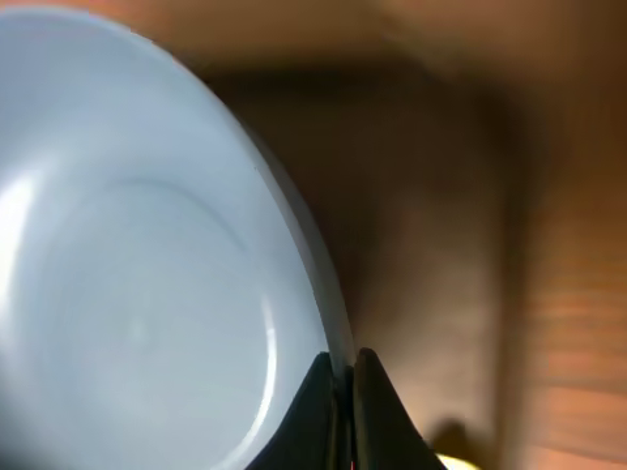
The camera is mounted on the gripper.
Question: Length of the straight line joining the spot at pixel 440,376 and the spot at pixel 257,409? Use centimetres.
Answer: 7

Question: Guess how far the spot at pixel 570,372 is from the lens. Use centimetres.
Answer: 15

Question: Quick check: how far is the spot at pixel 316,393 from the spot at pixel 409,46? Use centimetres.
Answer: 16

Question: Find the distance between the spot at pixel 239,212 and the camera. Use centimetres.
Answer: 15

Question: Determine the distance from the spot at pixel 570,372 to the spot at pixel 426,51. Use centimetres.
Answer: 14

